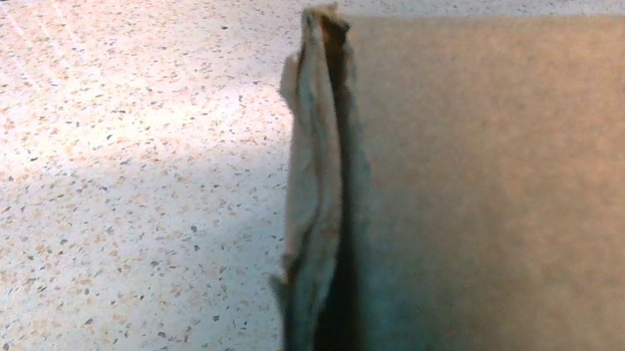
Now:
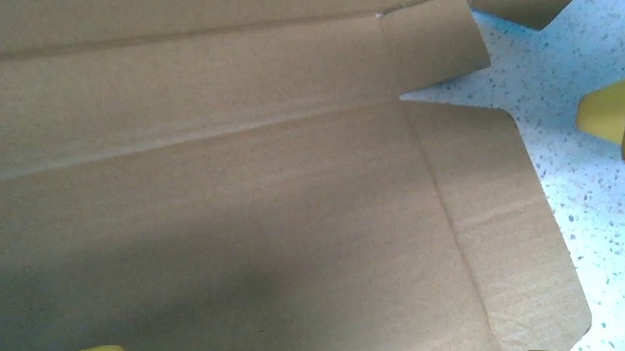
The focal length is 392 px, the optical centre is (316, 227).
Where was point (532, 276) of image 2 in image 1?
out of view
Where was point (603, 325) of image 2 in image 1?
out of view
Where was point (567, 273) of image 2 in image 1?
out of view
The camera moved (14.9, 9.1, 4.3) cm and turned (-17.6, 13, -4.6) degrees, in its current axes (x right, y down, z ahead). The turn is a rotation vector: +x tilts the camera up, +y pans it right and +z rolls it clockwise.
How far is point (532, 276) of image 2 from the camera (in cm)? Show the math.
In image 1: out of view, so can't triangulate
Estimated depth ~ 19.3 cm
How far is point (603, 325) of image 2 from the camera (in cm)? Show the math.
In image 1: out of view, so can't triangulate
Estimated depth ~ 19.9 cm
